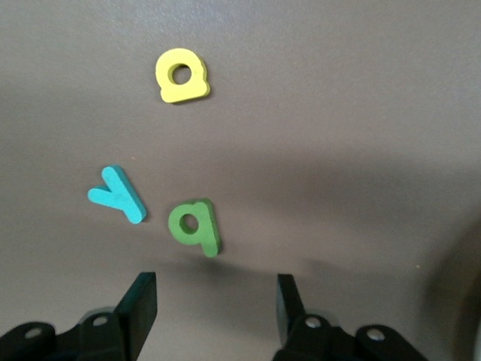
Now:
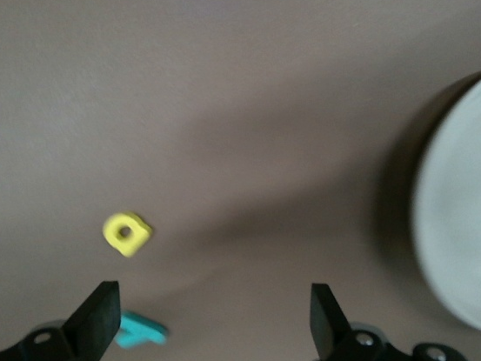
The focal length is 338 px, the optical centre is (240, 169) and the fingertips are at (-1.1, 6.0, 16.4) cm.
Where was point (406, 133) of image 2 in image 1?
out of view
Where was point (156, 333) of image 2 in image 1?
[134, 207]
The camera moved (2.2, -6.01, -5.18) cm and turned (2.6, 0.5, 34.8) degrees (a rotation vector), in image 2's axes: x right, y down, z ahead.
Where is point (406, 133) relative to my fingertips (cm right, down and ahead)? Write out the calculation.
Same point in image 1: out of view, so can't triangulate
Depth by eye ~ 22.4 cm
Right of the camera = (x - centre x) * depth / focal length = (406 - 240) * 22.4 / 338 = 11.0 cm
Down from the camera = (y - centre y) * depth / focal length = (133 - 169) * 22.4 / 338 = -2.4 cm
Offset = (right, down, depth) - fingertips = (11.0, -2.4, 22.4) - (-1.1, 6.0, 16.4) = (12.1, -8.4, 6.0) cm
Between the fingers? no
